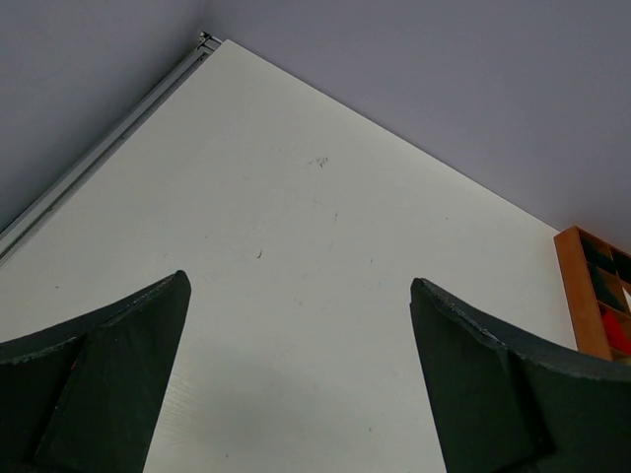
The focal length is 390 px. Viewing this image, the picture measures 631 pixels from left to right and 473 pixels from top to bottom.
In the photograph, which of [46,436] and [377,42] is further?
[377,42]

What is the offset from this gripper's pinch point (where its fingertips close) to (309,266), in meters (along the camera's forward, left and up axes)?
(0.364, 0.001, -0.019)

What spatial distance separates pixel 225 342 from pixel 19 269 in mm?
215

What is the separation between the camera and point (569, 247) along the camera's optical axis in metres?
0.751

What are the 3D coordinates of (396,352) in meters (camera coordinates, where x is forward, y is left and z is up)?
(0.499, -0.107, -0.147)

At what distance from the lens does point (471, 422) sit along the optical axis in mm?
91

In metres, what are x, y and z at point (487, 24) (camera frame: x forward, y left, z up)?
(0.564, -0.256, 0.318)

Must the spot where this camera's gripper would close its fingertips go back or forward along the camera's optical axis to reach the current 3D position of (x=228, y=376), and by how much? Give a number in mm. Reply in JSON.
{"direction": "forward", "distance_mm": 252}

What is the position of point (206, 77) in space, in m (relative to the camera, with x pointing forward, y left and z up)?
(0.624, 0.175, 0.263)

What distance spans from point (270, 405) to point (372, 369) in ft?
0.449

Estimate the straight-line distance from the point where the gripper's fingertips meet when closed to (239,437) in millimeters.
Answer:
297

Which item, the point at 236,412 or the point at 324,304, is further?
the point at 324,304

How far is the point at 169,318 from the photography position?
0.129 m

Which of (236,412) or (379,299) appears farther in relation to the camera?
(379,299)

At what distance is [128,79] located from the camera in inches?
20.76

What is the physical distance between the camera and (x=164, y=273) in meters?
0.431

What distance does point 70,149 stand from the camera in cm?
46.8

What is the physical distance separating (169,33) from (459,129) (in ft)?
1.687

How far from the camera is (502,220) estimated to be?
0.747m

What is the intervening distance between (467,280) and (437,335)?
548 millimetres

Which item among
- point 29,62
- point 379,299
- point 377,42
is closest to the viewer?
point 29,62

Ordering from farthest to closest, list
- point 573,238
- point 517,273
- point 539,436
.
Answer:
point 573,238
point 517,273
point 539,436

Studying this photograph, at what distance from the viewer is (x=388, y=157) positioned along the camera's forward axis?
27.76 inches

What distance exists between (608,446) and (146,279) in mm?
430

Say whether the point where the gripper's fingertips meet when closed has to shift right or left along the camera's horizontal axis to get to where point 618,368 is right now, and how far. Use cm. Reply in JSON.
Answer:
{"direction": "right", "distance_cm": 6.0}

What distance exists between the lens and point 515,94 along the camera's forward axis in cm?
62.6

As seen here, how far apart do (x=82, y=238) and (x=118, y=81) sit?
227 mm
